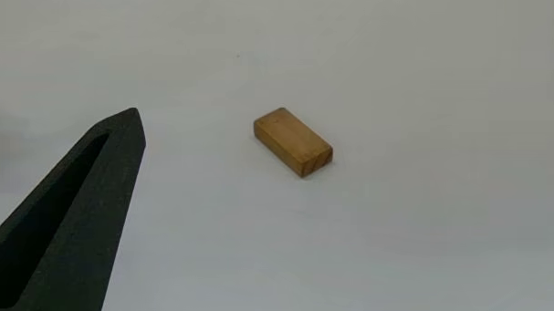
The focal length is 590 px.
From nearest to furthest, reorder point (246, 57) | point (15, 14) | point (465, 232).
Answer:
point (465, 232) < point (246, 57) < point (15, 14)

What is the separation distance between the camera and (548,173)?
42.0 centimetres

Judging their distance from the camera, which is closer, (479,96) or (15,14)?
(479,96)

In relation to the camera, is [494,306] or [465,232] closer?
[494,306]

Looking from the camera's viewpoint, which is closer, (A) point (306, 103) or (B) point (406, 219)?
(B) point (406, 219)

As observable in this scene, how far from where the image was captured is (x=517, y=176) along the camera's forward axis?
0.42 meters

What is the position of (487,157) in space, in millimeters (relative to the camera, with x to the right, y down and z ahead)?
(160, 1, 436)

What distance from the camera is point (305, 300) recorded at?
34.8cm

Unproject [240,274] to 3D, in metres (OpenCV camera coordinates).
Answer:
(-0.022, 0.073, 0.364)

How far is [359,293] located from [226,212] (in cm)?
10.7

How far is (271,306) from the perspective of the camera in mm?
345

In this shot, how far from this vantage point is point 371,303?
0.34 meters

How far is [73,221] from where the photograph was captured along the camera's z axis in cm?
9.1

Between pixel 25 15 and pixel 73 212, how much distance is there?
591 mm

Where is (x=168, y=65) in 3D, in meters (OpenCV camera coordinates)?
(-0.097, -0.082, 0.542)

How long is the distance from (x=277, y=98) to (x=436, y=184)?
157 millimetres

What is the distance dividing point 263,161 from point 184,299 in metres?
0.13

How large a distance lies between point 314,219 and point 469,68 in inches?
9.15

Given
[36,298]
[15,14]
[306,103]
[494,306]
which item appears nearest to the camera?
[36,298]

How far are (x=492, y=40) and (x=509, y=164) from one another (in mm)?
180

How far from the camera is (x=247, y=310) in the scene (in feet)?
1.13

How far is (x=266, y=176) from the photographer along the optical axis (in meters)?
0.43

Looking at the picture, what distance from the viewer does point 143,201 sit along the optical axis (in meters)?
0.41
